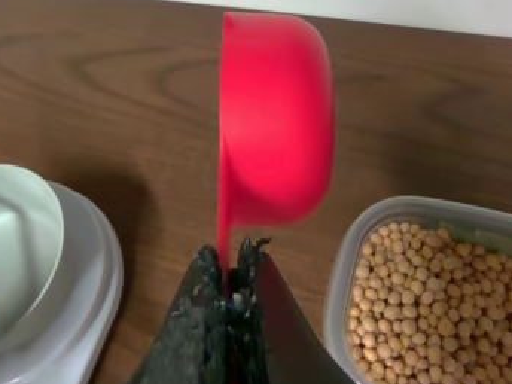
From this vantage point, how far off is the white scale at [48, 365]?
The distance from the camera to the white scale at [48, 365] is 11.4 inches.
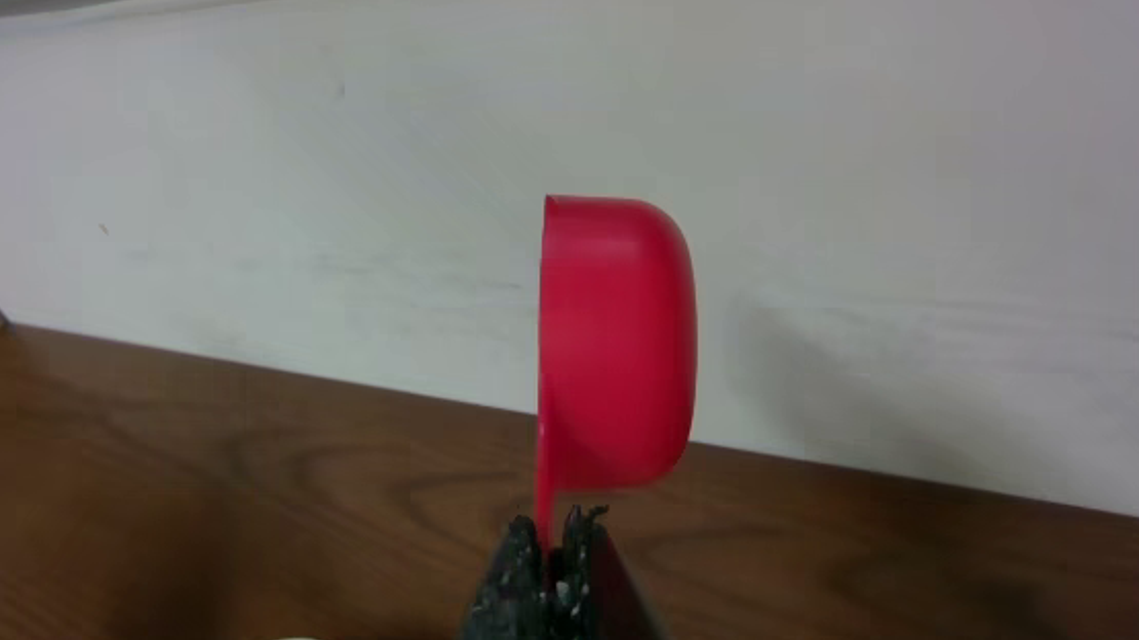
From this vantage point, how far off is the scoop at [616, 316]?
The distance from the camera to the scoop at [616, 316] is 3.9 inches.
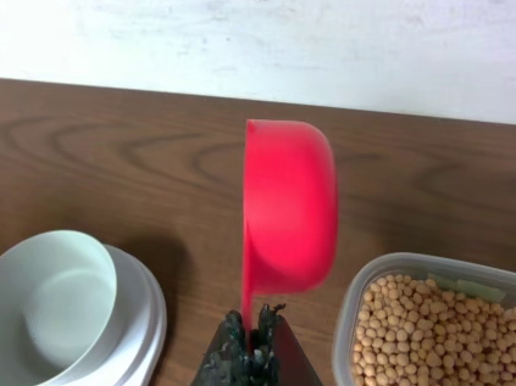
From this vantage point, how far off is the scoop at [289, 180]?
The distance from the camera to the scoop at [289, 180] is 3.8 inches.
